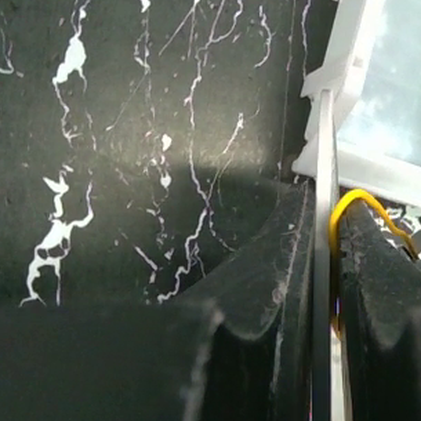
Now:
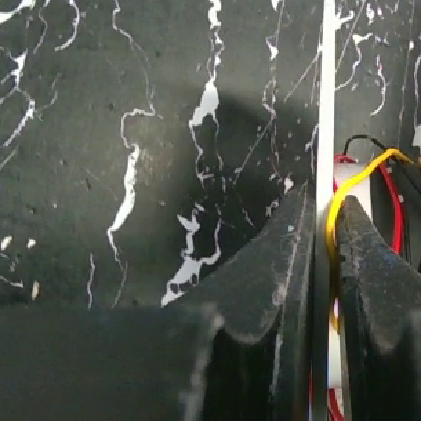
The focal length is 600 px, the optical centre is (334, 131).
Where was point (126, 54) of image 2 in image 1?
out of view
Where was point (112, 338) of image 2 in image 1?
on the gripper
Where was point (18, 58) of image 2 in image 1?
out of view
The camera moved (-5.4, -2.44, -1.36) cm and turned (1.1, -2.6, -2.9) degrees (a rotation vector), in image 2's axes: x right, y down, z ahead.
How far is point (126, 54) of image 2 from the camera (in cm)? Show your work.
Same point in image 1: out of view, so can't triangulate
Depth ≈ 33.8 cm
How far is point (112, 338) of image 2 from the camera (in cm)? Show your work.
Same point in image 1: it moves with the camera, so can't triangulate
Depth ≈ 3.3 cm
